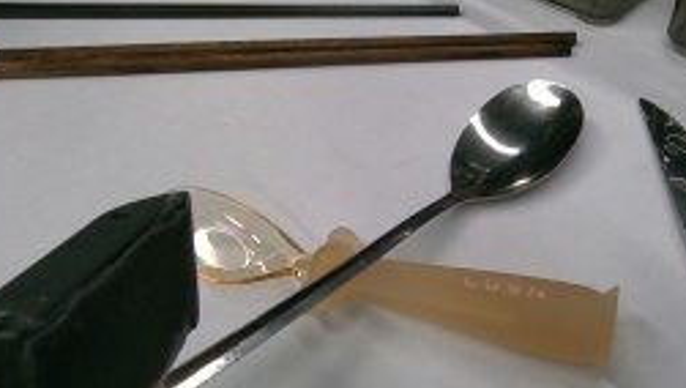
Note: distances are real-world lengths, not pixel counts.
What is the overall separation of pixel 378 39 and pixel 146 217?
0.569ft

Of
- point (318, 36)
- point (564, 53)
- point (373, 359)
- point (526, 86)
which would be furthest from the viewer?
point (318, 36)

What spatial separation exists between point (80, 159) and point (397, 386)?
0.146 meters

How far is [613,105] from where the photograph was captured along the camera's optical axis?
192 millimetres

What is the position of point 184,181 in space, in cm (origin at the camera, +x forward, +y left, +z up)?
(20.7, 5.3, 0.4)

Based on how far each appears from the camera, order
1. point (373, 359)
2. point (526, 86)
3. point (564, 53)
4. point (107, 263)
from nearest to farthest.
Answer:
point (107, 263) → point (373, 359) → point (526, 86) → point (564, 53)

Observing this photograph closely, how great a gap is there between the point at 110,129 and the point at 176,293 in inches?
6.67

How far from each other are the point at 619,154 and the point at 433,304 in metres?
0.081

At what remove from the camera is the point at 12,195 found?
21.9 cm

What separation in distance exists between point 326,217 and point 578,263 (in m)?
0.075

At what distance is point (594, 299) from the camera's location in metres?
0.134

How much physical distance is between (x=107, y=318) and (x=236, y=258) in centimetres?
11.0

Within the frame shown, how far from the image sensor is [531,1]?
240mm

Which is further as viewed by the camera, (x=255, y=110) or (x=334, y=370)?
(x=255, y=110)

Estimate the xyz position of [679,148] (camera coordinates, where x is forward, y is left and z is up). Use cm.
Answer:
(17.2, -10.3, 1.4)

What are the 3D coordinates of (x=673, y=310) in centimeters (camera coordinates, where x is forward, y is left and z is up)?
(14.2, -8.3, -2.9)

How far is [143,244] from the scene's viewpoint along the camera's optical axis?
2.90 inches

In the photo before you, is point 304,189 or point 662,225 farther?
point 304,189

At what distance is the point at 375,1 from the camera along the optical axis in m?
0.262

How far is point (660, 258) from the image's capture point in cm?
15.2

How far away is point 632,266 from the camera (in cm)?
15.2

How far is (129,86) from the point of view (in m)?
0.252

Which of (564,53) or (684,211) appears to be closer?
(684,211)
